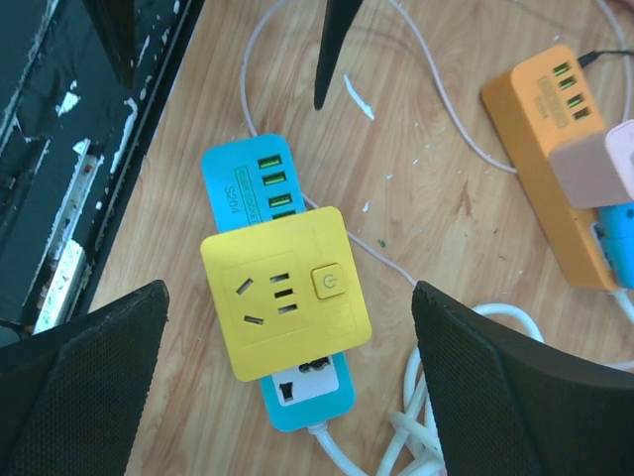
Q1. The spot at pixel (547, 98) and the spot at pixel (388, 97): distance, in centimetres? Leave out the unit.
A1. 9.7

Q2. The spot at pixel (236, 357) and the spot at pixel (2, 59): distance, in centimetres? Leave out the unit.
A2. 21.5

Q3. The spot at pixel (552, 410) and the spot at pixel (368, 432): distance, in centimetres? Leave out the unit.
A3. 22.5

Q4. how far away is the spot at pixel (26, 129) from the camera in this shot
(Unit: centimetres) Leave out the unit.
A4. 23.3

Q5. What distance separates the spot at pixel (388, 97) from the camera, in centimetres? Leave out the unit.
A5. 28.1

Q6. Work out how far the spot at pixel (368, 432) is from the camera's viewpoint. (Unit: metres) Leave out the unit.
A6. 0.269

